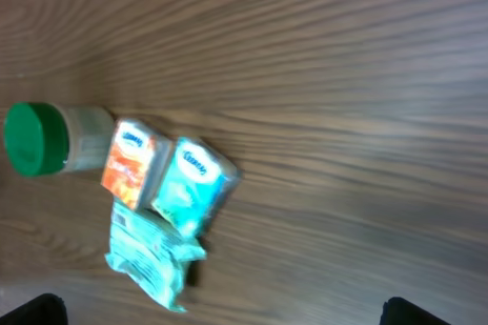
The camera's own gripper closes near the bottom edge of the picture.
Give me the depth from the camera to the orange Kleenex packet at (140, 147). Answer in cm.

30.5 centimeters.

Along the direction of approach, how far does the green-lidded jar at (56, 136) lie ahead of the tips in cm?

21.4 centimeters.

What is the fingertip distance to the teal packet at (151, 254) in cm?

22.9 centimeters.

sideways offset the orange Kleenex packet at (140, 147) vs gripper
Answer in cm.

7.7 centimeters left.

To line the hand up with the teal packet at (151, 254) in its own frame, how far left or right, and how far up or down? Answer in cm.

6.8 centimeters left, then 11.4 centimeters down.

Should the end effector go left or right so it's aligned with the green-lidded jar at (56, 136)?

Left.

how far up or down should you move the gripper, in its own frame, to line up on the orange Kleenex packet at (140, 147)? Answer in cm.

2.3 centimeters down.

